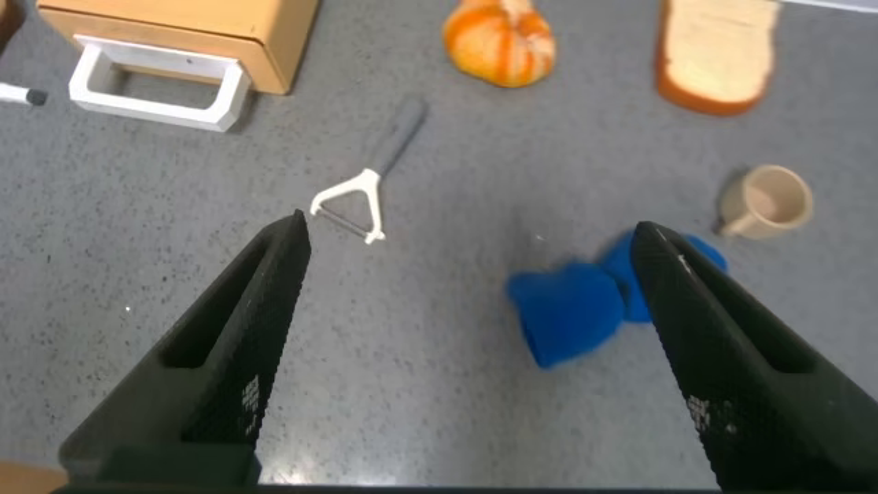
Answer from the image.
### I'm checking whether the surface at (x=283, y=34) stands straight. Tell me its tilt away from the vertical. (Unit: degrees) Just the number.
0

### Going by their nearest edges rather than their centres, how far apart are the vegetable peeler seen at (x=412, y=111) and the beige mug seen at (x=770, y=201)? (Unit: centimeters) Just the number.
27

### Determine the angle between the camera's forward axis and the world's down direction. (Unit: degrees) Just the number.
16

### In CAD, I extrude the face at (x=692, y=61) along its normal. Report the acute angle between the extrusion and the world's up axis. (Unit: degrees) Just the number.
1

